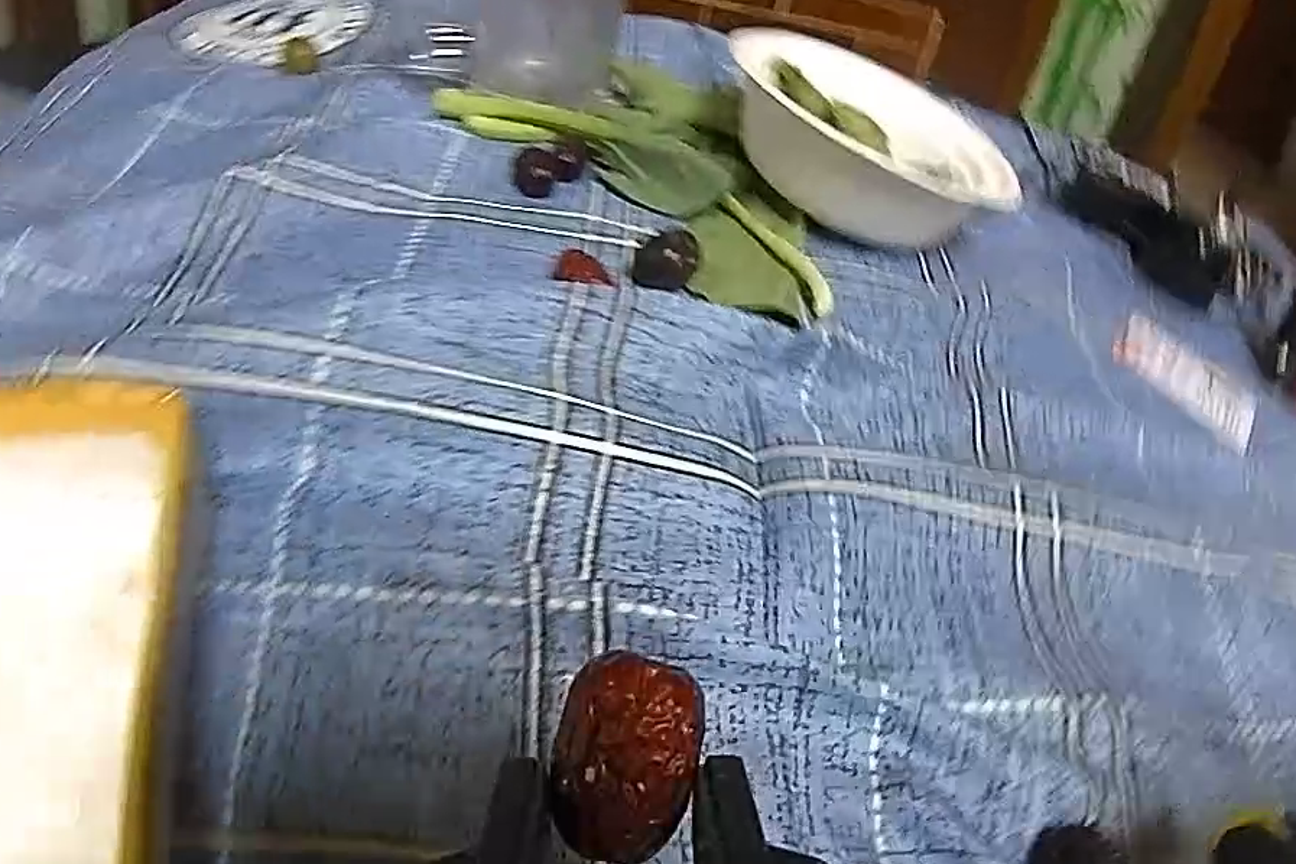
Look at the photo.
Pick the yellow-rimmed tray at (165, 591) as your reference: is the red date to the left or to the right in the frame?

right

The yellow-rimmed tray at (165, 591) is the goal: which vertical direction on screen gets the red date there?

up

